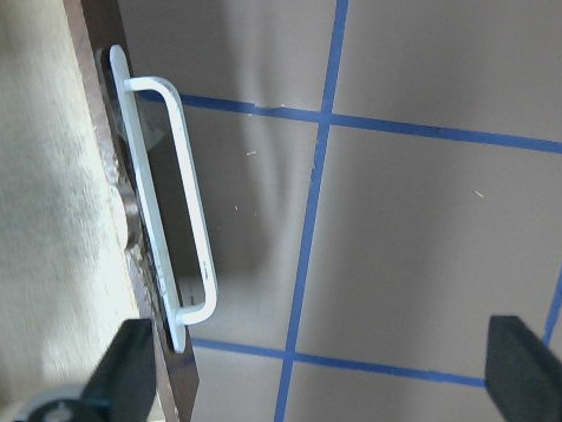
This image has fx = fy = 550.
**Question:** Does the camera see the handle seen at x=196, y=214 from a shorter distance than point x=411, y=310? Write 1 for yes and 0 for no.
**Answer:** 1

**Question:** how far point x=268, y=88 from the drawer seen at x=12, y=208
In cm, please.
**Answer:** 22.7 cm

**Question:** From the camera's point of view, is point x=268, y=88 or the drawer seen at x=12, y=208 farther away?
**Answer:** Point x=268, y=88

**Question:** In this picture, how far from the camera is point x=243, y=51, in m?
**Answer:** 0.473 m

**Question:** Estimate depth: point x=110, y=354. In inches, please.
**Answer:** 4.8 in

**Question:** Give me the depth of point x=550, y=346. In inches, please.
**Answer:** 20.8 in

